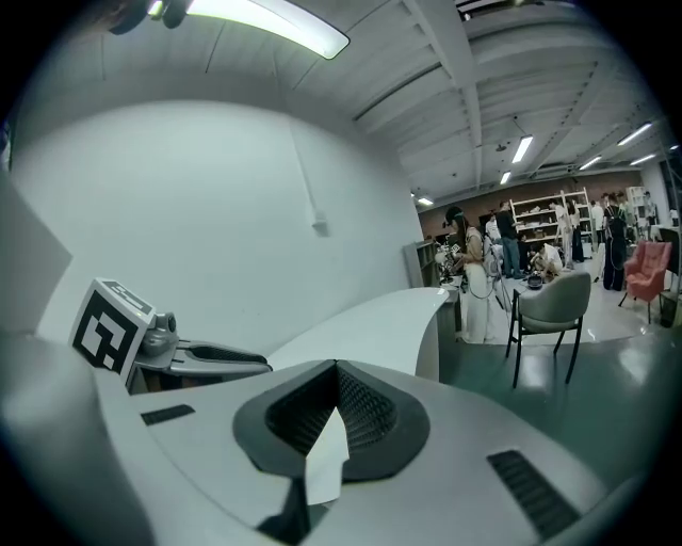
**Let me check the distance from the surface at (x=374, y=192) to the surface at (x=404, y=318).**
About 124.2 cm.

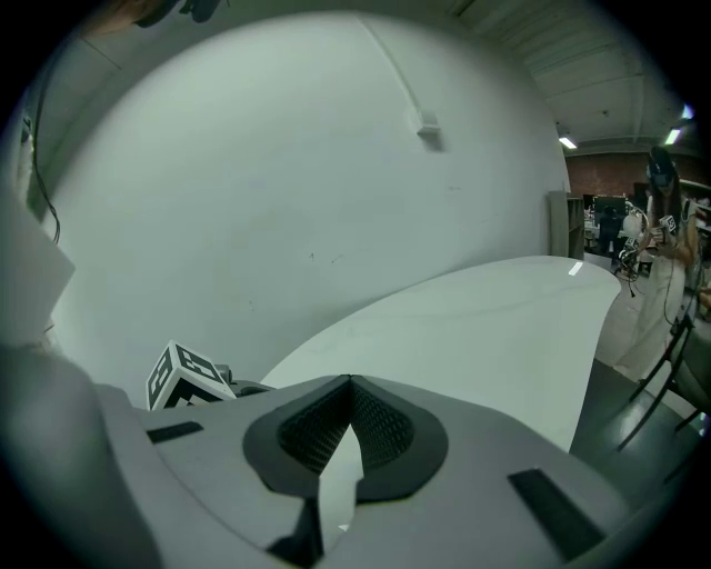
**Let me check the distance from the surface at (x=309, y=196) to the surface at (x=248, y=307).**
About 39.9 cm.

